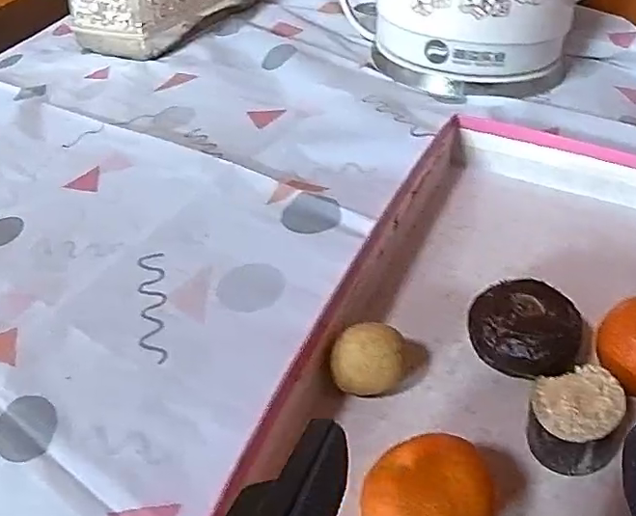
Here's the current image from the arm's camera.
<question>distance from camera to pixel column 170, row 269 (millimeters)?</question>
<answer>281 millimeters</answer>
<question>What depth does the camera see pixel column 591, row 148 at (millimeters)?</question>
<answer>291 millimeters</answer>
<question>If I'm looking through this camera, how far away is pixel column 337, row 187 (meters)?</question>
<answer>0.318 meters</answer>
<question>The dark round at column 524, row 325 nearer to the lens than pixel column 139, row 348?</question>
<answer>yes</answer>
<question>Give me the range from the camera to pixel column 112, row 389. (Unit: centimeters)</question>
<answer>22.7 centimeters</answer>
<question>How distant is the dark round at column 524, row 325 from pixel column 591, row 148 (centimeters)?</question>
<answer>14.1 centimeters</answer>
